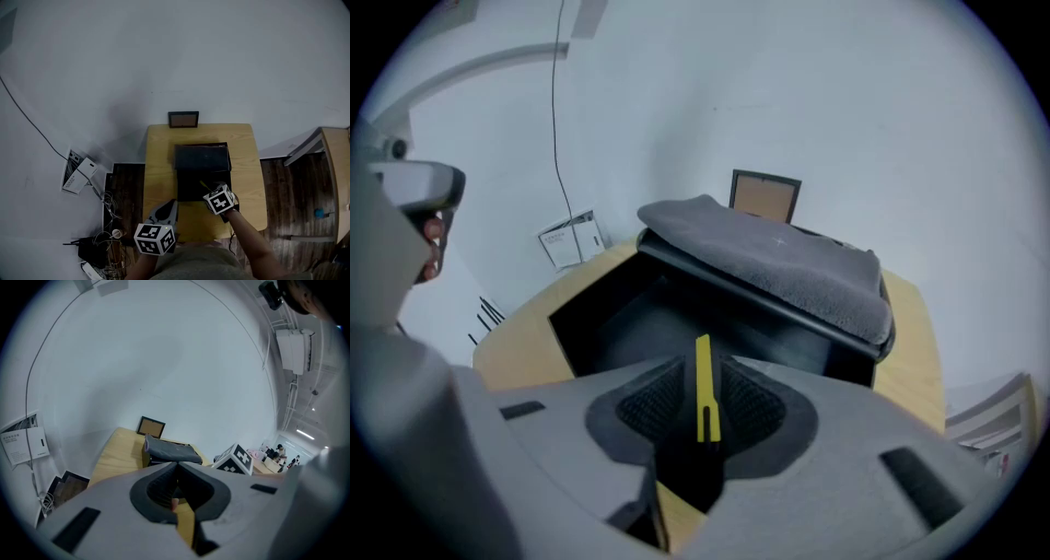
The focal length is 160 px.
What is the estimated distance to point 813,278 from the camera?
0.10 metres

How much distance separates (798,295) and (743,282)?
0.04 metres

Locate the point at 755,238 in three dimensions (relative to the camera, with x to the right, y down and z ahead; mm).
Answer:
(53, -37, 155)

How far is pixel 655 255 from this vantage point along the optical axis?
165 mm

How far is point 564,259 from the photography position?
2.181ft

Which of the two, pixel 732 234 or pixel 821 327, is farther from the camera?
pixel 732 234

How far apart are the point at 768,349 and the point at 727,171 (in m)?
0.38

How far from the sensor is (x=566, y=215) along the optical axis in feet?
2.07

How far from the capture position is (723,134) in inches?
12.11

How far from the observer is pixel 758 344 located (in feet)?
0.50

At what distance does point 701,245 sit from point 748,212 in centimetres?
27.9

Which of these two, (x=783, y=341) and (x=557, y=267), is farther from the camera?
(x=557, y=267)

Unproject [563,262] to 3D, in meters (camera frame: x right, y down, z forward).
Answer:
(-0.679, -0.063, 0.670)

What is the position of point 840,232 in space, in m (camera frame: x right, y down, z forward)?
(0.282, -0.088, 0.272)

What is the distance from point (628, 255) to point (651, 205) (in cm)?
13.7

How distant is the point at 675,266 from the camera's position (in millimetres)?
155

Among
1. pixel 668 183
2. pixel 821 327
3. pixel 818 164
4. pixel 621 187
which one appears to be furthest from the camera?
pixel 621 187

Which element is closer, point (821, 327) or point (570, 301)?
point (821, 327)

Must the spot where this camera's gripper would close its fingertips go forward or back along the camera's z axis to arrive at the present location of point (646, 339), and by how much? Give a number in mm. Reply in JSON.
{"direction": "forward", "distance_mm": 59}

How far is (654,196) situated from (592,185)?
434 millimetres

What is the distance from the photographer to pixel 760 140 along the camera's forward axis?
272 millimetres

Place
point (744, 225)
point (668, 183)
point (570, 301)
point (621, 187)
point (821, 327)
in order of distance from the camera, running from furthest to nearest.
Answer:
point (621, 187) → point (668, 183) → point (744, 225) → point (570, 301) → point (821, 327)

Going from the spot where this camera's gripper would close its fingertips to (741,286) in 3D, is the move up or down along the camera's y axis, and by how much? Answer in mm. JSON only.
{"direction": "up", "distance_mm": 45}

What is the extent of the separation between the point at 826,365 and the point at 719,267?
0.13 m

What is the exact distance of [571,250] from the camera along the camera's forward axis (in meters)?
0.66

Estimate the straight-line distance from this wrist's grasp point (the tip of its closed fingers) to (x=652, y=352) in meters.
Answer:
0.07

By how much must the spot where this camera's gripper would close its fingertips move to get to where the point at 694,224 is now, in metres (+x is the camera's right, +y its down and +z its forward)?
(-0.001, -0.108, 0.063)
